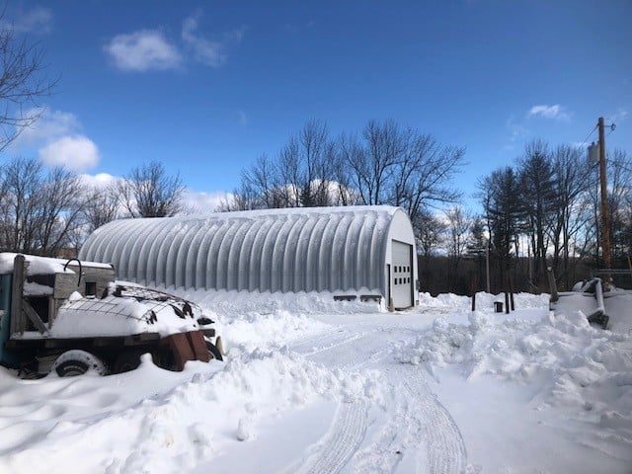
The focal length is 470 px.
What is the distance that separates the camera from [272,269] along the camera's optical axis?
71.5ft

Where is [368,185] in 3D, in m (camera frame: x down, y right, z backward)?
(-4.84, 4.93, -43.59)

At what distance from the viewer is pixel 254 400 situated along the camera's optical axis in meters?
5.57

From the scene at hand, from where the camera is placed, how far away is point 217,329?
915cm

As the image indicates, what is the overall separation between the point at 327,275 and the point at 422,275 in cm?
2547

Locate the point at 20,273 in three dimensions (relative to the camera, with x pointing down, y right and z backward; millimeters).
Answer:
(539, -4422, -6984)

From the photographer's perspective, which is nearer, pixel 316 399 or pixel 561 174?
pixel 316 399

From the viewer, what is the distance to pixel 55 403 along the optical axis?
5.27m

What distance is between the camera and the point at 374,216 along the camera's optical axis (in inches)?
890

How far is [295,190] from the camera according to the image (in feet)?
149

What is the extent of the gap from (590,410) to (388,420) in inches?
88.5

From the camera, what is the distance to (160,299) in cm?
811

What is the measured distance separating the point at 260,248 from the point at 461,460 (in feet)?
61.8

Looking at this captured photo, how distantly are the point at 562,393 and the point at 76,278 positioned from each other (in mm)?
7204

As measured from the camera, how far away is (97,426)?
4.12 meters

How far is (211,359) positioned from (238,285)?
47.0 feet

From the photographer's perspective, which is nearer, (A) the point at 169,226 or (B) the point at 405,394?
(B) the point at 405,394

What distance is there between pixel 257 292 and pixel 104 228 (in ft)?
41.7

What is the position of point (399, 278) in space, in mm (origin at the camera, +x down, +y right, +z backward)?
(2069, 4114, -23031)

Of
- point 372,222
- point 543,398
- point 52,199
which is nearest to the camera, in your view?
point 543,398

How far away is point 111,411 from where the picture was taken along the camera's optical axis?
4980 millimetres

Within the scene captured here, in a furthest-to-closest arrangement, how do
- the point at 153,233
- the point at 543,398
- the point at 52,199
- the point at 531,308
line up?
the point at 52,199
the point at 153,233
the point at 531,308
the point at 543,398

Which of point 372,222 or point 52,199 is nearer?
point 372,222
